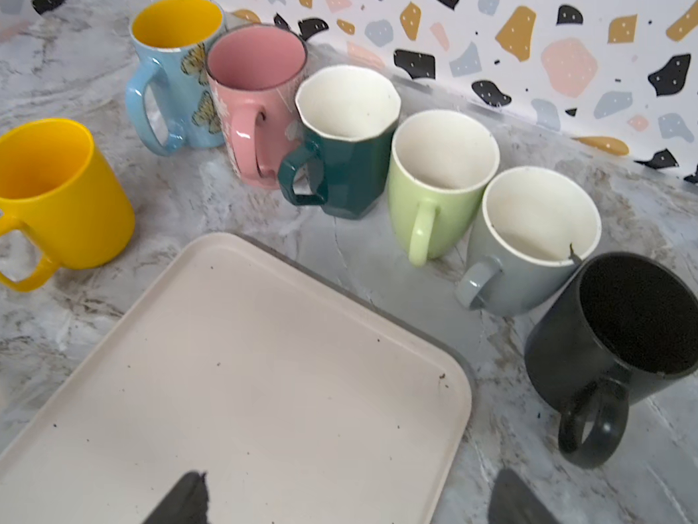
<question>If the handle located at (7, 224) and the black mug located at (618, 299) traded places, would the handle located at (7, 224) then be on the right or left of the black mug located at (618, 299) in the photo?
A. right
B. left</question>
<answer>A</answer>
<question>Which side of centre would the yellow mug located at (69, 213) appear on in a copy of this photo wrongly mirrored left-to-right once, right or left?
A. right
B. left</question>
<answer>A</answer>
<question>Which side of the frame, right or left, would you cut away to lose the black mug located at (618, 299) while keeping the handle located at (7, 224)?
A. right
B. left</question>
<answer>A</answer>
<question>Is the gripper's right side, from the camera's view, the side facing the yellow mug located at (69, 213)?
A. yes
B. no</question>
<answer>B</answer>
